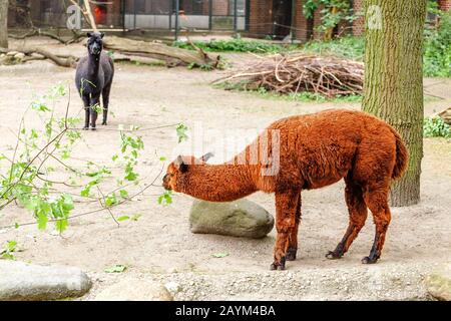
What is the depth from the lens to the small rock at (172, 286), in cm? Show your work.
Edge pixels: (164, 286), (181, 286)
True span across the view ~ 10.6 cm
Span in the image = 181 - 164 = 17 px
Focal length ~ 800 px
Distance = focal length * true span / span in the image = 800 * 10.6 / 17 = 498.8 cm
